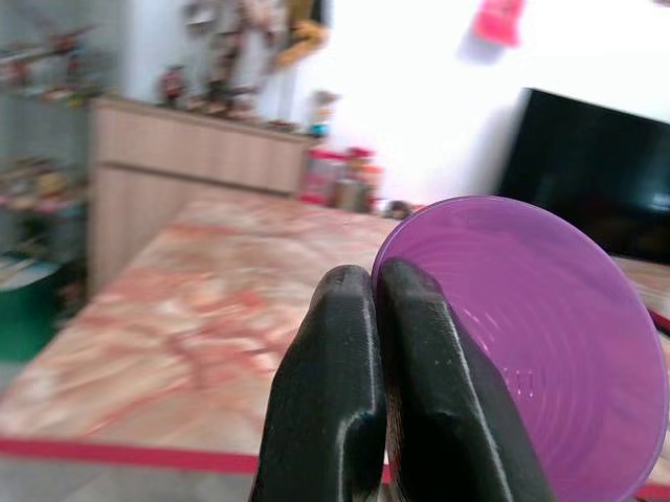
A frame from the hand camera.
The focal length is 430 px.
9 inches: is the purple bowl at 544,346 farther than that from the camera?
no

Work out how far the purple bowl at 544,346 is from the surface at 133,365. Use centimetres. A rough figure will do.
around 33 centimetres

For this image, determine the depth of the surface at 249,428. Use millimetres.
around 308 millimetres

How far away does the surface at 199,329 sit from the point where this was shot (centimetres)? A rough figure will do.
around 42 centimetres

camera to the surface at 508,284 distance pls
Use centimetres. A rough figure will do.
around 13 centimetres

